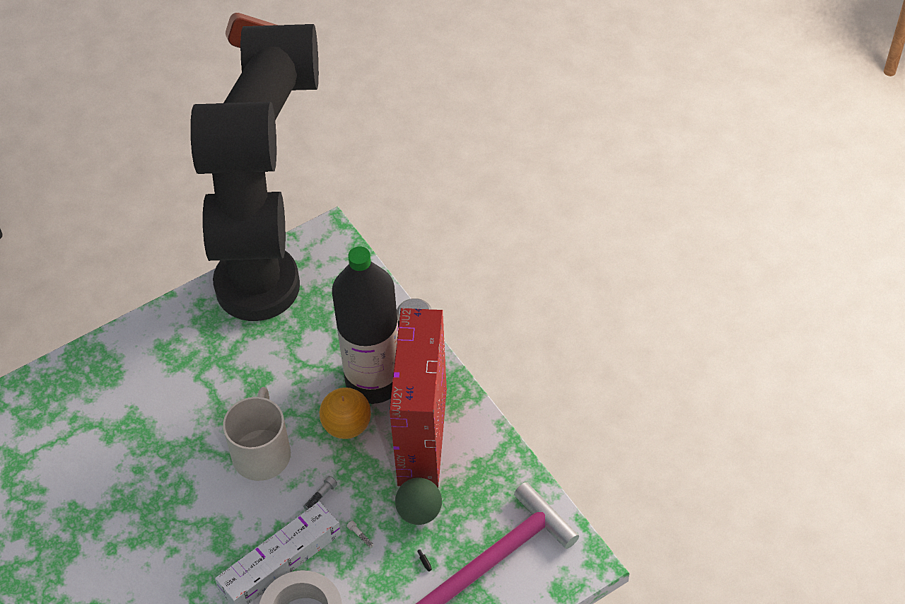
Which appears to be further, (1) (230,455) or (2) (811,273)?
(2) (811,273)

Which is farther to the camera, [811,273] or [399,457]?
[811,273]

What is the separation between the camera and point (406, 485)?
2195 mm

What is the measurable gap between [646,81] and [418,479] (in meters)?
1.66

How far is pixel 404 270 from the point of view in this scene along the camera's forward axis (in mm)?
3292

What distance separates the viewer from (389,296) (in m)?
2.17

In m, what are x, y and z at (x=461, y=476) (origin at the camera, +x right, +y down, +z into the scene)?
(0.013, 0.254, 2.271)

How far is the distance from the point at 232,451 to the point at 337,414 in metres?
0.16

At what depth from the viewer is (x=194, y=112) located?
2.23 m

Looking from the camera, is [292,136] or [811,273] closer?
[811,273]

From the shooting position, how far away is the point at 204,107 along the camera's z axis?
2242 mm

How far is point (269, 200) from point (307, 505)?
45.4 centimetres

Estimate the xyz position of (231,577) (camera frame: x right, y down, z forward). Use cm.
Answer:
(-30.4, 37.9, 214.3)

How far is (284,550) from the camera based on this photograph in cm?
216.5

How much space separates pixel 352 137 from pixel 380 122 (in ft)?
0.26

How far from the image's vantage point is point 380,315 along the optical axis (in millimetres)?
2174

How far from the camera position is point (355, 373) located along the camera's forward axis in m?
2.29
